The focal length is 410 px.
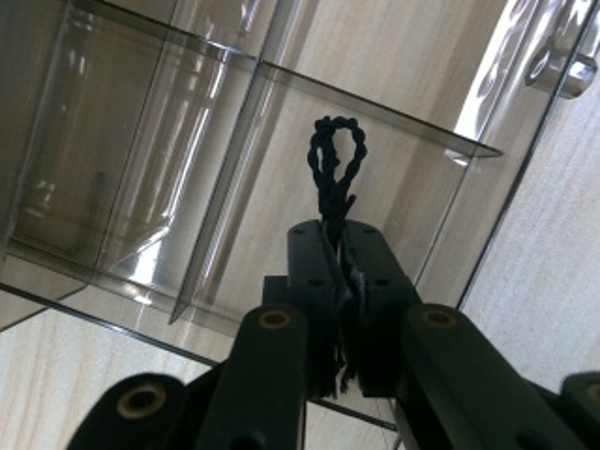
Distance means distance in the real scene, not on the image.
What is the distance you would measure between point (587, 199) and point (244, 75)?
0.347ft

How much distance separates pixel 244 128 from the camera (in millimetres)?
120

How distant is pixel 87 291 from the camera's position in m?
0.13

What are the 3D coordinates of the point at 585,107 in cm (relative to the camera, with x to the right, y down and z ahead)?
(8.0, -3.3, 11.3)

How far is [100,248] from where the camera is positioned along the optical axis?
0.13 metres

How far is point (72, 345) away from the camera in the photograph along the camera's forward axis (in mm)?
137

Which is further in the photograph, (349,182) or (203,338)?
(203,338)

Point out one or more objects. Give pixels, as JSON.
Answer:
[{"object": "black twisted cord", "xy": [332, 173]}]

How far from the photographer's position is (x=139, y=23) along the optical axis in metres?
0.12

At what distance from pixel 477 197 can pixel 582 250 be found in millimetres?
35

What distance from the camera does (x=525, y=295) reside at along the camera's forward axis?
123 mm

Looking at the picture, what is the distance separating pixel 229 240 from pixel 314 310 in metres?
0.06

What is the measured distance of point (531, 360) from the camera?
127 mm

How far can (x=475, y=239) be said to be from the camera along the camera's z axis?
12.1 cm

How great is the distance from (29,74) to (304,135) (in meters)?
0.09

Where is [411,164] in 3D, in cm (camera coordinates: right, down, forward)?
(3.3, -1.8, 11.9)
